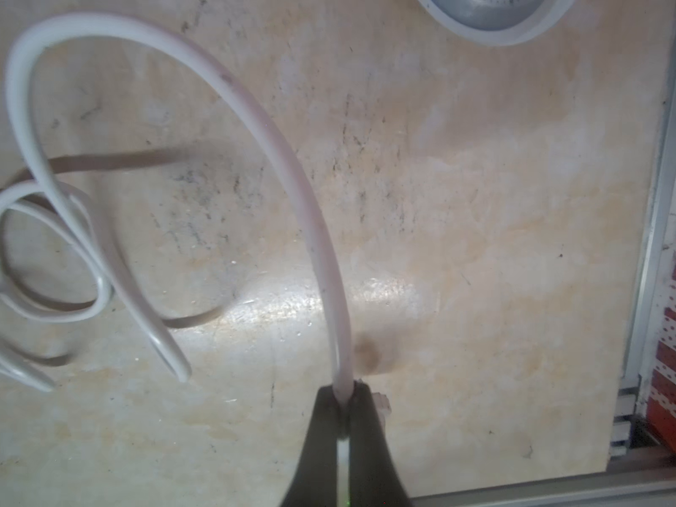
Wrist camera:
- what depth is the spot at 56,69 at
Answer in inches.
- 6.1 inches from the camera.
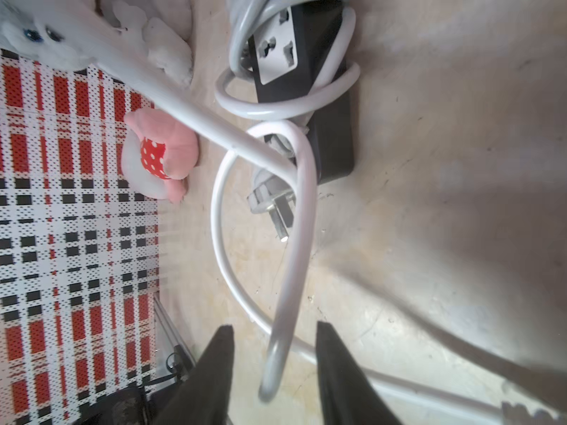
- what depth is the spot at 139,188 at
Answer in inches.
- 15.3 inches from the camera.
